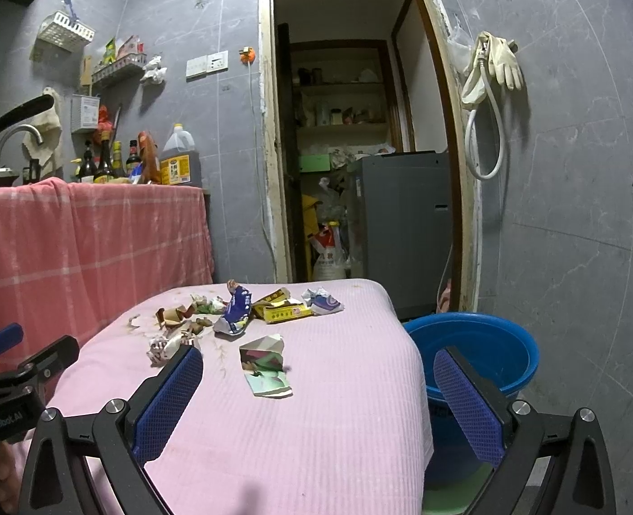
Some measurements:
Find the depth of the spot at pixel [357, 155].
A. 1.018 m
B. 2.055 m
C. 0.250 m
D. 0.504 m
B
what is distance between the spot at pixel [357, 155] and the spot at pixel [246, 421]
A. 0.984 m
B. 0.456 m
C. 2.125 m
C
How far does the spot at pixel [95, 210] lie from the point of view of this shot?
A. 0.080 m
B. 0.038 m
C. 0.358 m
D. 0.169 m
C
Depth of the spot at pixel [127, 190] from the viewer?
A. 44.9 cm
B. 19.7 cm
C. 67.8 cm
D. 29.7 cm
A
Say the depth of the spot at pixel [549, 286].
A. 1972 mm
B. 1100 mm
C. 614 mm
C
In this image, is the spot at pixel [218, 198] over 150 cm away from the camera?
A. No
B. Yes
A
